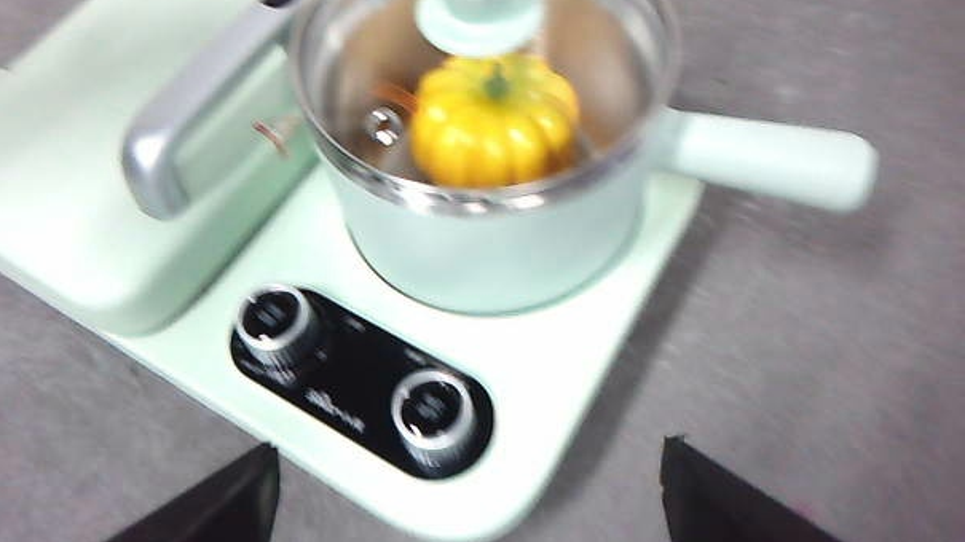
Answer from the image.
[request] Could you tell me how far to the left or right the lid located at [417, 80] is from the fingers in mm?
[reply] Measured left/right from the fingertips, the lid sits 25 mm to the left.
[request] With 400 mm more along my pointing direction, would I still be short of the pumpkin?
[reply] no
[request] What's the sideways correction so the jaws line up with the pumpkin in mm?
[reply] The lateral offset of the pumpkin from the gripper fingertips is 12 mm to the right.
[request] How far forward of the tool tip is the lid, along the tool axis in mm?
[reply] For the fingertips to be even with the lid, the arm must advance 267 mm.
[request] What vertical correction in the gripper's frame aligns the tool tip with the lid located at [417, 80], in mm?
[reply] The TCP, moving up or down in the gripper frame to center on the lid located at [417, 80], needs to go 41 mm up.
